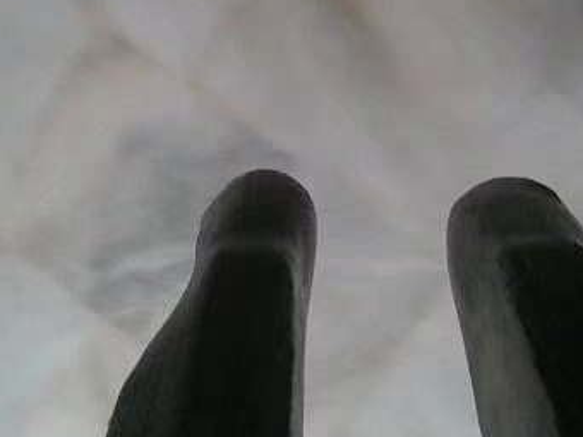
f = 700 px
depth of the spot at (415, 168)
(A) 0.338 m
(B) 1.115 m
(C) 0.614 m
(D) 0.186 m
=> C
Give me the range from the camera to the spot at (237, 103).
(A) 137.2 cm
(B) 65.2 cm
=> B
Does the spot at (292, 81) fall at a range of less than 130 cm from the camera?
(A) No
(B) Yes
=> B
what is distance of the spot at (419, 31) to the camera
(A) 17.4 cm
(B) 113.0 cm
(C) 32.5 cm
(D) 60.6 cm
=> D
